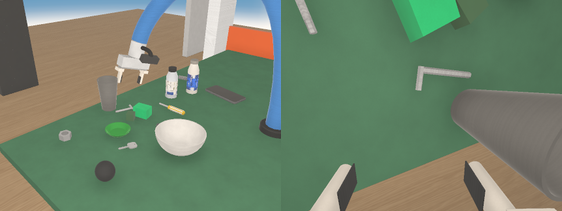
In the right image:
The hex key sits 11 centimetres from the gripper's fingertips.
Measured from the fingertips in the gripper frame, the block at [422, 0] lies 1 centimetre to the right, 13 centimetres up and 3 centimetres forward.
